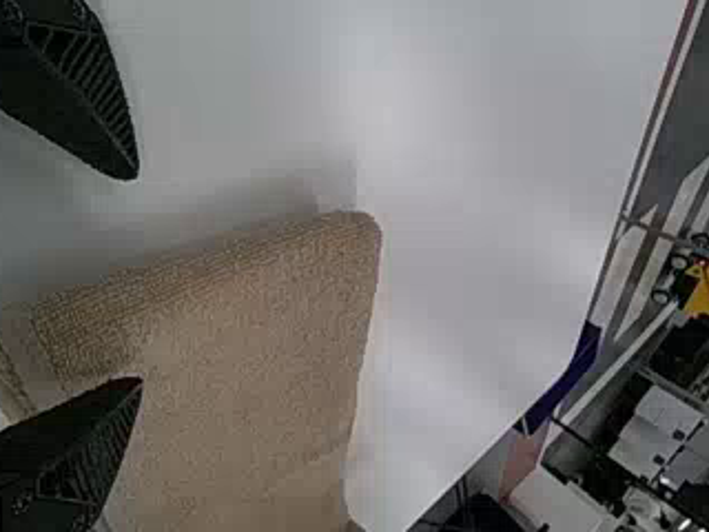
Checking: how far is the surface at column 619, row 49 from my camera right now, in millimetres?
371 mm
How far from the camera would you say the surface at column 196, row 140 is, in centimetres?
18.4 cm
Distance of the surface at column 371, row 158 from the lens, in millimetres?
251 mm
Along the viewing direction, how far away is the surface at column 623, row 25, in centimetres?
35.7 cm
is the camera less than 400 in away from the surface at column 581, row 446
Yes
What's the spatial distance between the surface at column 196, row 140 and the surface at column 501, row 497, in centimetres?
628.7 cm
